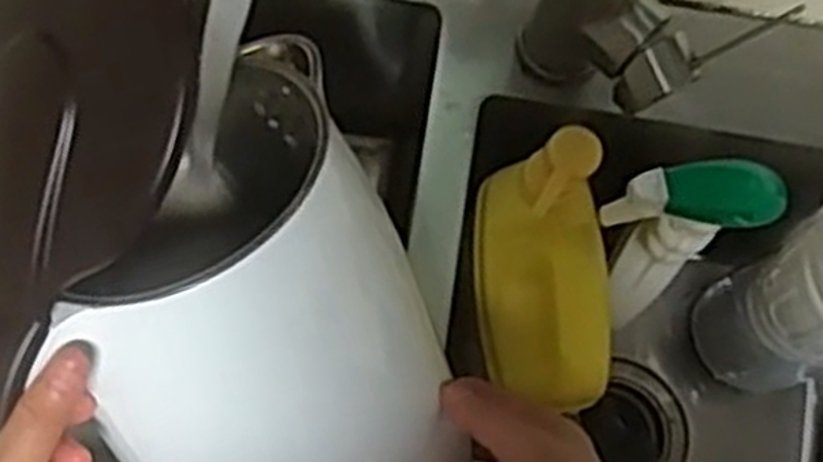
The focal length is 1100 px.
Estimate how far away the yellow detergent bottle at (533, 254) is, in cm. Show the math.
Endpoints: (556, 131), (570, 416)
Physical size ≈ 15.7 cm
Apparent size = √((570 − 556)² + (416 − 131)²) = 285 px
Depth = focal length × physical size ÷ apparent size = 1100 × 15.7 ÷ 285 = 60.6 cm
